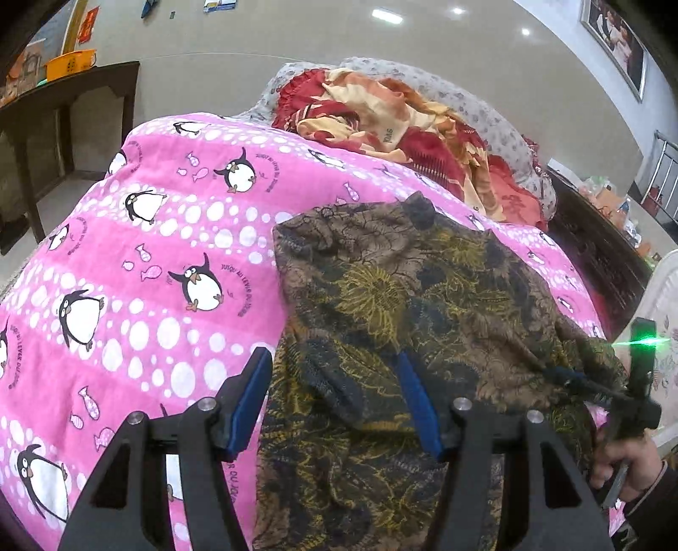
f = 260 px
Operator: Camera-wise, the spot at column 207, row 427 or the spot at column 487, row 186, which is closer?
Robot: the spot at column 207, row 427
Operator: For the spot at column 301, row 243 and the spot at column 369, row 62, which is farther from the camera?
Robot: the spot at column 369, row 62
Operator: Does the spot at column 279, row 457 lie beyond 30 cm of the camera? Write 1 for yes and 0 for no.
Robot: 0
Operator: what's the real distance the spot at column 279, row 457 to the spot at column 348, row 303
Robot: 12.9 cm
Operator: is the spot at column 348, row 303 further away than 35 cm from cam
Write 1 for yes and 0 for no.
Robot: 0
Operator: What's the length of the vector from the spot at column 487, row 186 to the spot at column 207, row 427?
Robot: 97.2 cm
